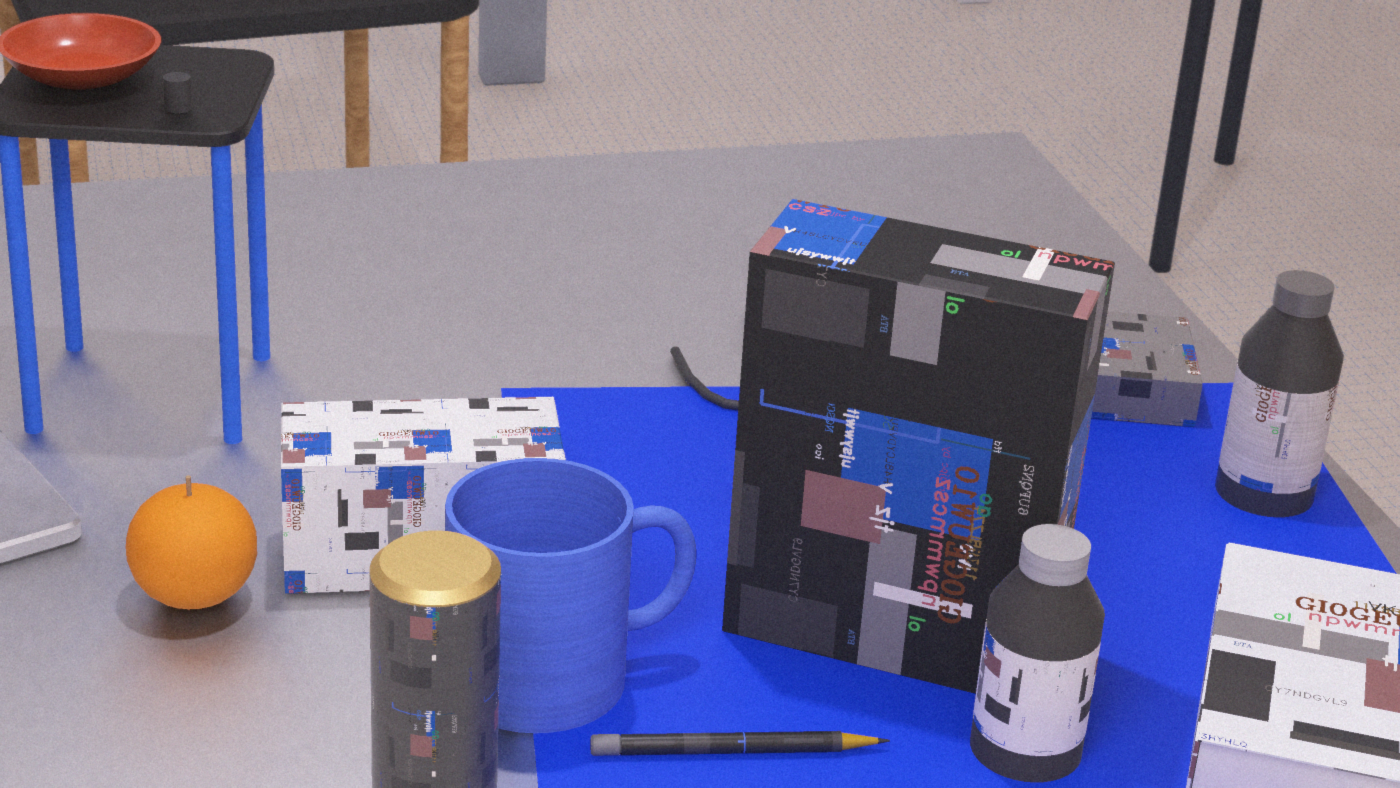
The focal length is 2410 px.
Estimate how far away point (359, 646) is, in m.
1.150
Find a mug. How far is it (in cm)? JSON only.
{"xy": [564, 591], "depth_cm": 106.2}
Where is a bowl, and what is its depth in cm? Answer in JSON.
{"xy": [79, 49], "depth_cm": 128.9}
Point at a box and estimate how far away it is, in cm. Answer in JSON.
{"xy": [388, 474], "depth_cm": 115.9}
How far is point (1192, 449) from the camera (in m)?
1.361
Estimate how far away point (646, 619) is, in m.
1.138
